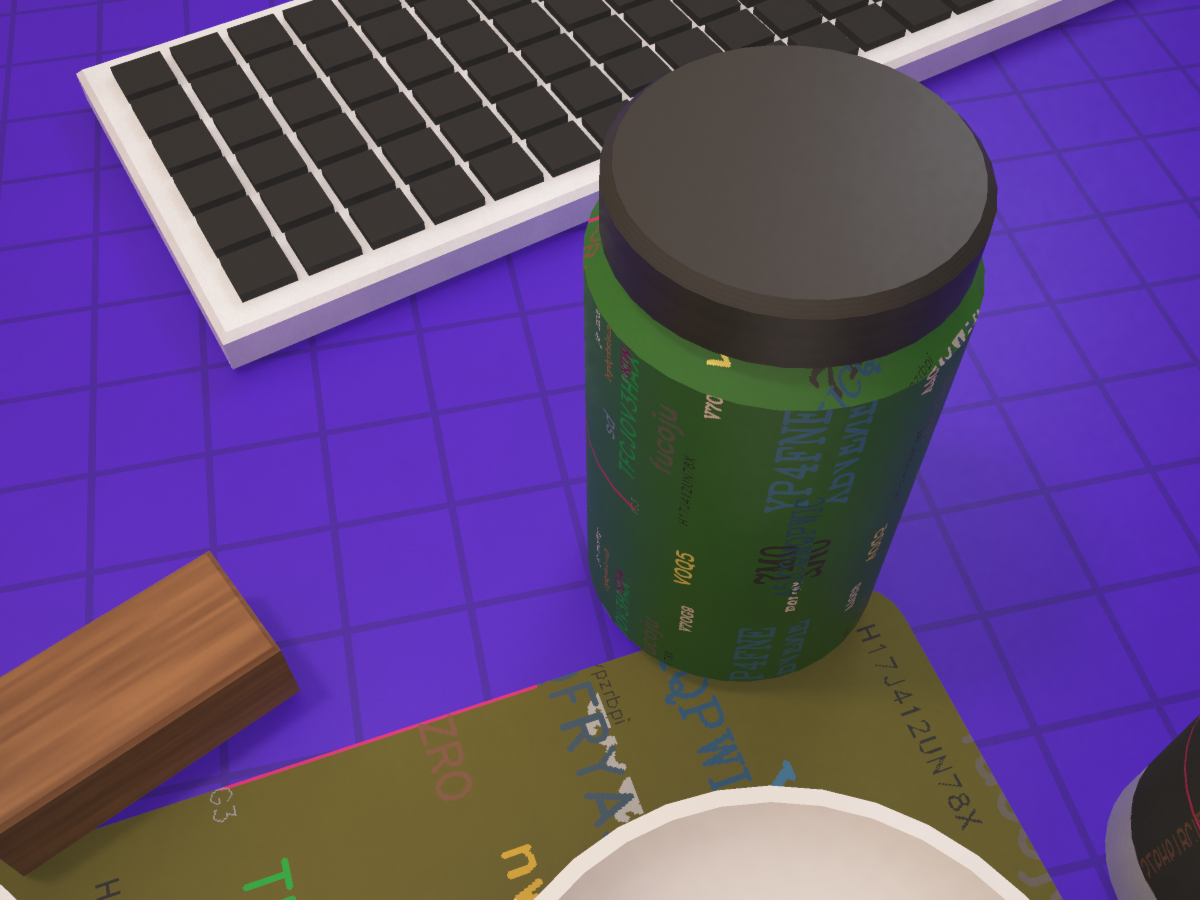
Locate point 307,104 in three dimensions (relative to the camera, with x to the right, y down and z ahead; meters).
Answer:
(-0.088, -0.104, 0.363)

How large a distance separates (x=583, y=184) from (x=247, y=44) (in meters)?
0.123

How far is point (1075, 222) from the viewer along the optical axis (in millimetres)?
358

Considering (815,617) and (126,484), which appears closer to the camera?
(815,617)

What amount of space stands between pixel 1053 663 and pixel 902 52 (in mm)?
205

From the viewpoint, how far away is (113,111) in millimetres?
366

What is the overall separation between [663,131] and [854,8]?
234mm

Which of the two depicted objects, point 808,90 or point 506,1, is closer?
point 808,90

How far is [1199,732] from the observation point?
0.709ft

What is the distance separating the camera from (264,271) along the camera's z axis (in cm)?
32.3

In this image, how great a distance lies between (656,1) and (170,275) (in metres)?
0.178

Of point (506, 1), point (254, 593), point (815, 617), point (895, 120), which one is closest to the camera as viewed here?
point (895, 120)

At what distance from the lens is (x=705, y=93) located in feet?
0.649

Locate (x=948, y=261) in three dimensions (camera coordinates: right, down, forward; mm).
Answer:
(51, -28, 176)

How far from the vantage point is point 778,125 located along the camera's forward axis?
19.3 cm

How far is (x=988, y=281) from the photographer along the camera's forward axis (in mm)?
344

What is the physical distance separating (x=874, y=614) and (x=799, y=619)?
4.4cm

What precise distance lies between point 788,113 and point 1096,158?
22.1 centimetres

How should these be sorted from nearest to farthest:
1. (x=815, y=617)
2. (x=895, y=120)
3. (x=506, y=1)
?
(x=895, y=120) → (x=815, y=617) → (x=506, y=1)

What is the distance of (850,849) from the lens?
221 mm

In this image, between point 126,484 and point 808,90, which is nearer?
point 808,90

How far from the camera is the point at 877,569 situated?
0.253 m

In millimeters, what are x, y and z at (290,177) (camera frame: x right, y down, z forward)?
(-89, -79, 348)
